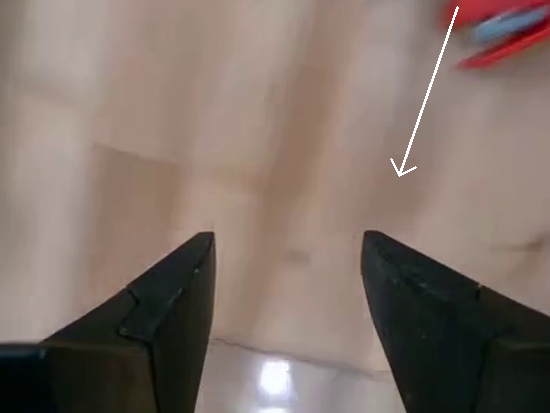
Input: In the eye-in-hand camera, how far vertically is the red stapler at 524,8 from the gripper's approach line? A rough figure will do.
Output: up: 57 millimeters
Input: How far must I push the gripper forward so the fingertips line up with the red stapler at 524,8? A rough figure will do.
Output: 41 millimeters
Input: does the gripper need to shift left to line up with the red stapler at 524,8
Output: no
